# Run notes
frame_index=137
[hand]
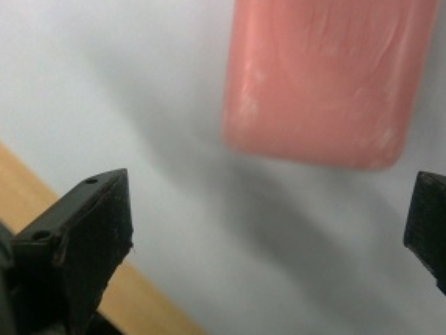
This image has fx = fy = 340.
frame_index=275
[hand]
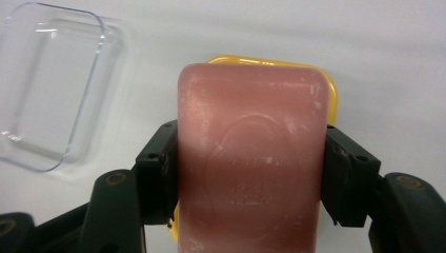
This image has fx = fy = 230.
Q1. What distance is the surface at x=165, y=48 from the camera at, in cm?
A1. 20.2 cm

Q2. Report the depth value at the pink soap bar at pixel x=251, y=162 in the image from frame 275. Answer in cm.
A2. 6.9 cm

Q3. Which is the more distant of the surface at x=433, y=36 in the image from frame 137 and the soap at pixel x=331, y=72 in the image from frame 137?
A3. the surface at x=433, y=36 in the image from frame 137

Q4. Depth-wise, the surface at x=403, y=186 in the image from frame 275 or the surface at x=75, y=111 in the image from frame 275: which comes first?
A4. the surface at x=403, y=186 in the image from frame 275

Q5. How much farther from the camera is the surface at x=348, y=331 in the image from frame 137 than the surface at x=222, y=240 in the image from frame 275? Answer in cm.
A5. 7.1 cm

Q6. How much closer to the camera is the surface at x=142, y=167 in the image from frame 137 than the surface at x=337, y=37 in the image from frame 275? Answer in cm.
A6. 4.4 cm

